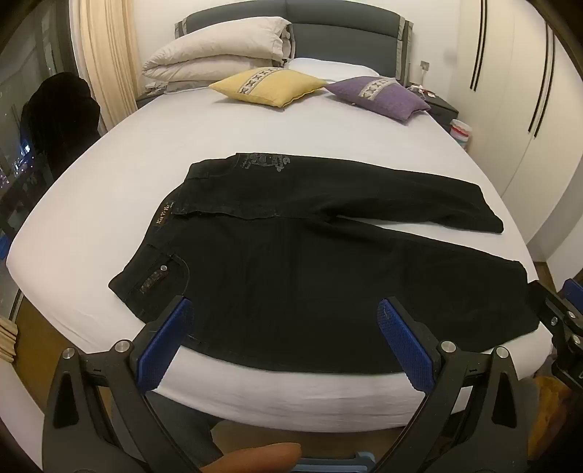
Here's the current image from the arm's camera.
Is pixel [392, 79] nearer to the camera than the bed at [109, 174], or the other way round?

The bed at [109, 174].

Now find how far the bed at [109, 174] is from pixel [405, 122].

131.5 cm.

Tell me the distance from the viewpoint to pixel [275, 91].

82.8 cm.

So how far away from us is pixel [240, 118] in this picture?

85.5 cm.

the depth at pixel [369, 75]?

128.3 cm.

Which is the more faraway one, pixel [271, 404] or pixel [405, 122]?

Pixel [405, 122].

